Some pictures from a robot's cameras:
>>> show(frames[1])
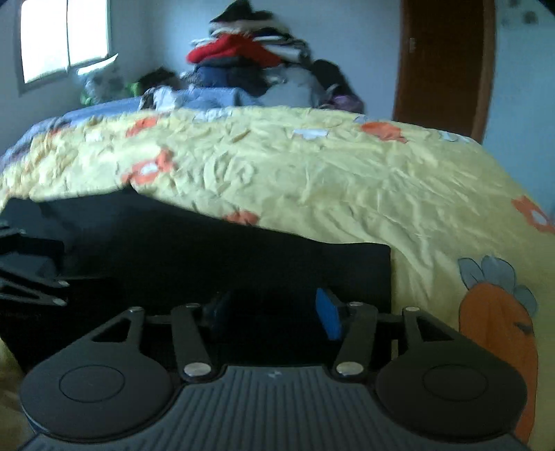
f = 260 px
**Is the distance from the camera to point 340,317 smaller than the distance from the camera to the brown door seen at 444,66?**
yes

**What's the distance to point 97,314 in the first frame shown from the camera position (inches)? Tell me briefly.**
It's about 5.5 inches away.

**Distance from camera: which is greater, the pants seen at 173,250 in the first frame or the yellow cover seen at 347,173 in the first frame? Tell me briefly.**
The yellow cover is the more distant one.

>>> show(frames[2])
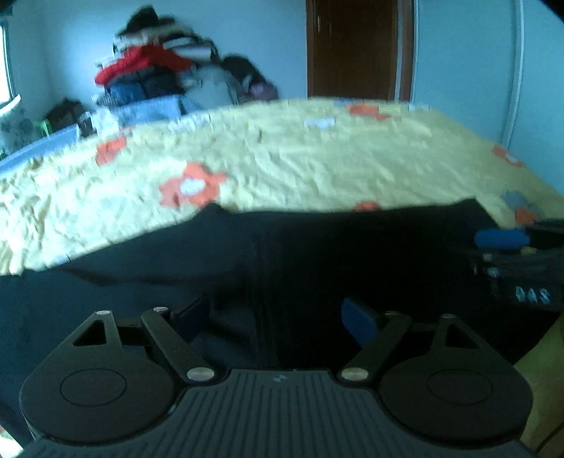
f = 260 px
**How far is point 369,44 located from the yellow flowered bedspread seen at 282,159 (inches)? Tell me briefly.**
I get 96.4 inches.

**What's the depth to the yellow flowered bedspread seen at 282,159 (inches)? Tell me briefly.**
Approximately 13.9 inches.

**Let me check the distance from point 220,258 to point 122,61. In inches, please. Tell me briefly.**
approx 74.6 inches

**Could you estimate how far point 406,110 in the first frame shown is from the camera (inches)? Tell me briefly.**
Roughly 76.3 inches.

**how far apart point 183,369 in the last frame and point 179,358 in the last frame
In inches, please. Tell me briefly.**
Roughly 0.2 inches.

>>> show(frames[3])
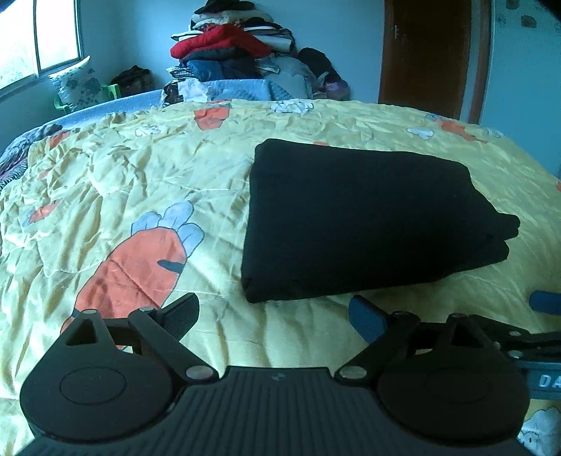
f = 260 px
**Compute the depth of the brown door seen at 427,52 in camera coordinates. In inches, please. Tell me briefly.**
Somewhere near 65.8 inches.

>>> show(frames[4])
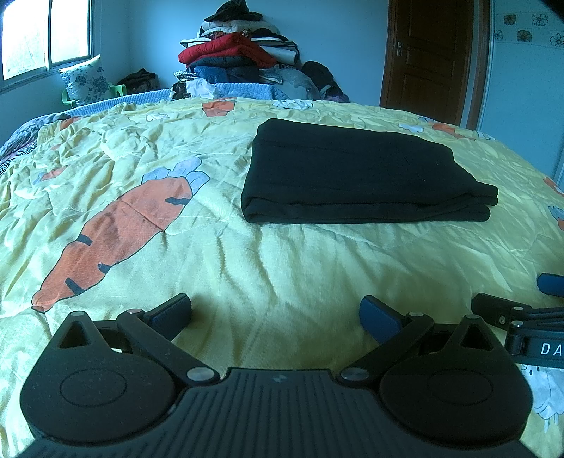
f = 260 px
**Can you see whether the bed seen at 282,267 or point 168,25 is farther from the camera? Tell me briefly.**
Point 168,25 is the farther one.

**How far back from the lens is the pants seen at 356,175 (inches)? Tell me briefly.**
It's roughly 9.4 inches from the lens.

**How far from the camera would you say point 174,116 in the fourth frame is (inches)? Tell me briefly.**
Roughly 20.2 inches.

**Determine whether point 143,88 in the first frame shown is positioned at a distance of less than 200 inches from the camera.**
yes

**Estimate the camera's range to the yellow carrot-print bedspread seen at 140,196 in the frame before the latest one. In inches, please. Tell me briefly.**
It's roughly 11.5 inches from the lens.

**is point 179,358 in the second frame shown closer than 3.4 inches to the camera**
yes

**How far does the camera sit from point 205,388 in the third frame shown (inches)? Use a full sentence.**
The camera is 2.1 inches from point 205,388 in the third frame shown.

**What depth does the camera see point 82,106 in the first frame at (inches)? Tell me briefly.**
Depth: 63.3 inches.

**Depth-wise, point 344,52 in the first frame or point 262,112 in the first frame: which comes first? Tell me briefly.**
The closer one is point 262,112 in the first frame.

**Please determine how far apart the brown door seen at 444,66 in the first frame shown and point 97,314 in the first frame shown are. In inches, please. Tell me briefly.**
Looks like 102.9 inches.

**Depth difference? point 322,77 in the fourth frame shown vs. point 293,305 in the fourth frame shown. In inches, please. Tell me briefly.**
73.0 inches farther.

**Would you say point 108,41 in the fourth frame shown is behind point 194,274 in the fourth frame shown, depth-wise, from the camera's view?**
yes

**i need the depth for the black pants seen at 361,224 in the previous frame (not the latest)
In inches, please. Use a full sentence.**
The black pants seen at 361,224 in the previous frame (not the latest) sits about 8.4 inches away.

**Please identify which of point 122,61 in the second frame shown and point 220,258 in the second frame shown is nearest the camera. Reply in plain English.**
Point 220,258 in the second frame shown, by the look of it.

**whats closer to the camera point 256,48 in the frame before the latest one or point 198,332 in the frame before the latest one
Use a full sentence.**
Point 198,332 in the frame before the latest one sits closer.

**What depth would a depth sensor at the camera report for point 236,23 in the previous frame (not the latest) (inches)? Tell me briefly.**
Roughly 56.2 inches.

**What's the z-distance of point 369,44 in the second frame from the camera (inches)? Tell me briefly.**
Roughly 74.6 inches from the viewpoint.

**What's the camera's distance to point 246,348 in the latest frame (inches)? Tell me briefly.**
I'd say 5.0 inches.

